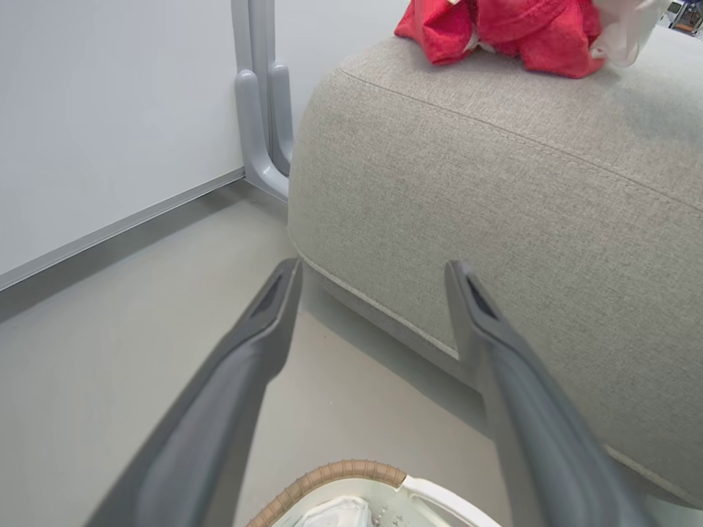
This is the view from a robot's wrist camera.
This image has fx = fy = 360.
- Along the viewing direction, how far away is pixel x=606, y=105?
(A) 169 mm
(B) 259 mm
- B
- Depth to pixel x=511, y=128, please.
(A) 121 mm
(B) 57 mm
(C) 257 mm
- C
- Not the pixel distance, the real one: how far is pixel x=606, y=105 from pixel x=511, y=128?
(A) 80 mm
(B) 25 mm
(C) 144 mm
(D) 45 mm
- A
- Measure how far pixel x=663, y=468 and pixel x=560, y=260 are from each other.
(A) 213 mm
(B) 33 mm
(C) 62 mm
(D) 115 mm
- A
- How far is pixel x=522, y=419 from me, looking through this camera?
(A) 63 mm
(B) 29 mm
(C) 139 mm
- A
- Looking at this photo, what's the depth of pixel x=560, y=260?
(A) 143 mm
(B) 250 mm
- B
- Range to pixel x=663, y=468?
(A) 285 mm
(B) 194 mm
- A
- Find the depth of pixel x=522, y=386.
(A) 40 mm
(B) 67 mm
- B
